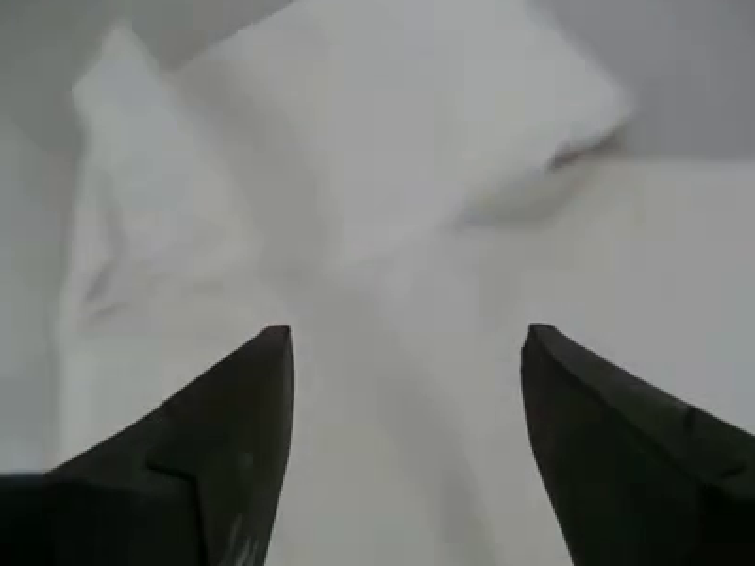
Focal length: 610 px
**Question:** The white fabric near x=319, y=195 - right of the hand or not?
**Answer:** No

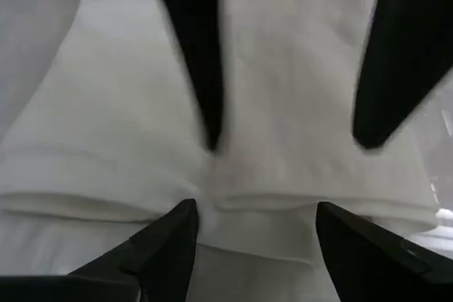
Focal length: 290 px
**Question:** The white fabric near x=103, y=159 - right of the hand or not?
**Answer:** No

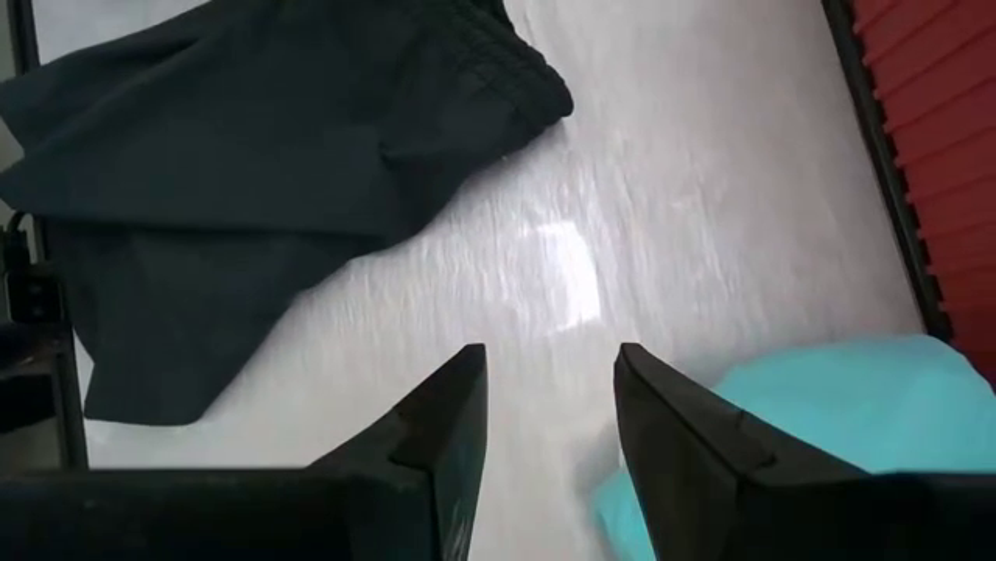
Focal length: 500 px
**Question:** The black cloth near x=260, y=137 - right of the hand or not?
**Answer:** No

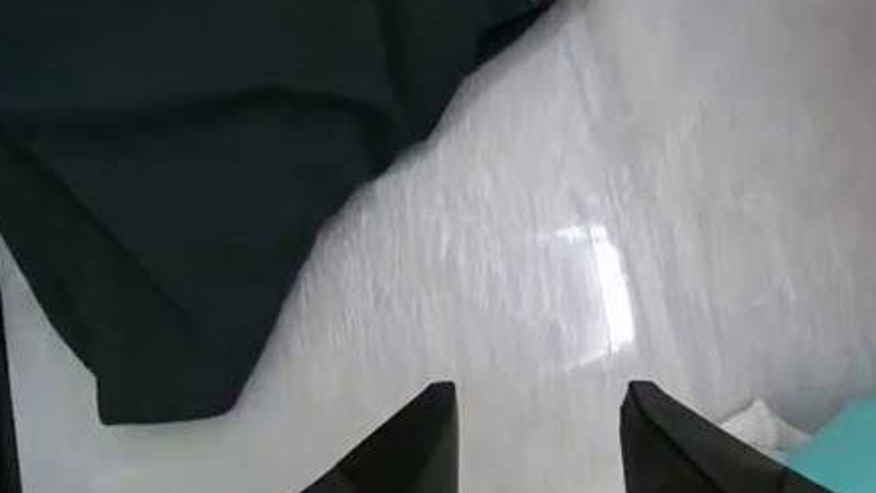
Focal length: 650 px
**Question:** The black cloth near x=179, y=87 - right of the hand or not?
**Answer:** No

